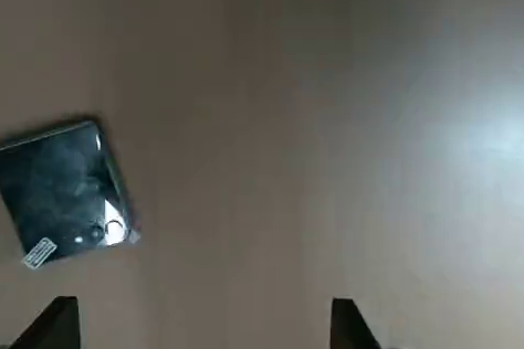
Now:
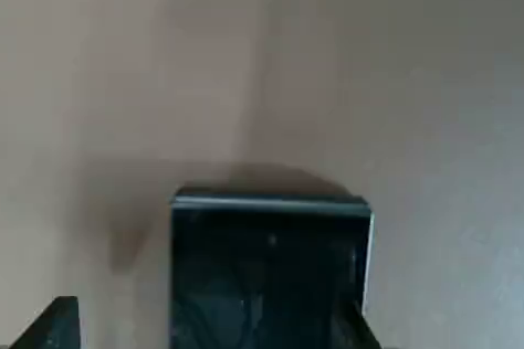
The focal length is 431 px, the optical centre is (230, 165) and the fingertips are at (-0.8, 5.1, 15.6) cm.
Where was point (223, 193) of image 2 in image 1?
[14, 139]
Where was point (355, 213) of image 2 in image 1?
[85, 126]
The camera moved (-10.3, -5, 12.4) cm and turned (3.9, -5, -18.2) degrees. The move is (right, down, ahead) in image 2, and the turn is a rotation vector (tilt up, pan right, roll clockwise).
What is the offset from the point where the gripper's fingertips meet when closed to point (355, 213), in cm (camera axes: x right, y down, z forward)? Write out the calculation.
In image 1: (85, 126)
Lens distortion: small
With the camera's turn undone = (85, 126) rotated by (-3.9, 5, 18.2) degrees = (140, 119)
Shift in x = 140 - 355 = -215 px
Pixels from centre = 140 - 230 = -90 px
Depth = (focal length * move right - pixels from centre * move ahead) / shift = (431 * (-10.3) - (-90) * 12.4) / (-215) = (-4439.3 - (-1116)) / (-215) = -3323.3 / (-215) = 15.5 cm
Right of the camera = (x - centre x) * depth / focal length = (355 - 230) * 15.5 / 431 = 4.5 cm
Down from the camera = (y - centre y) * depth / focal length = (213 - 165) * 15.5 / 431 = 1.7 cm
Offset = (right, down, depth) - fingertips = (4.5, 1.7, 15.5) - (-0.8, 5.1, 15.6) = (5.3, -3.4, -0.1) cm
Between the fingers? no
